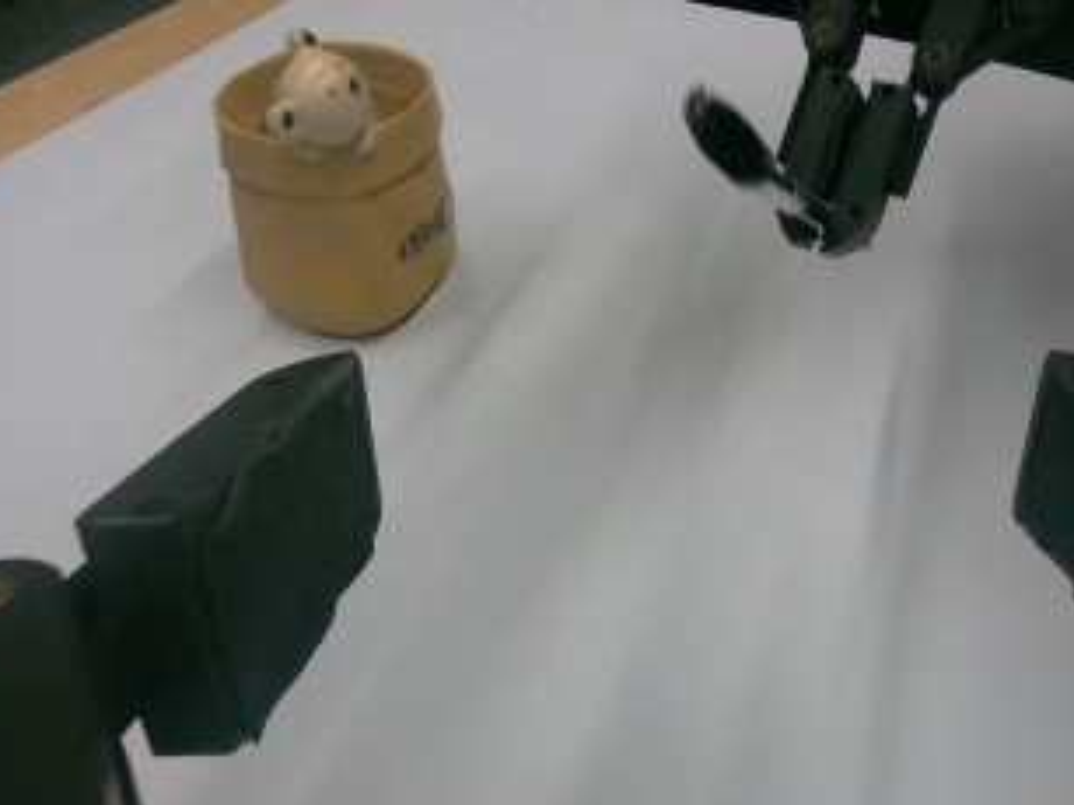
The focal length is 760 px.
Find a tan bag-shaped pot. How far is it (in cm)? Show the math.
Location: (348, 215)
Edge pixels: (232, 206), (446, 174)
Size in the image = √((446 - 232)² + (206 - 174)²) = 216 px
Actual size ≈ 7.4 cm
Depth = focal length × actual size / size in the image = 760 × 7.4 / 216 = 26.0 cm
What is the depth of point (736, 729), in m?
0.205
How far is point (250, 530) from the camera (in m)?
0.069
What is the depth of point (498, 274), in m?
0.324
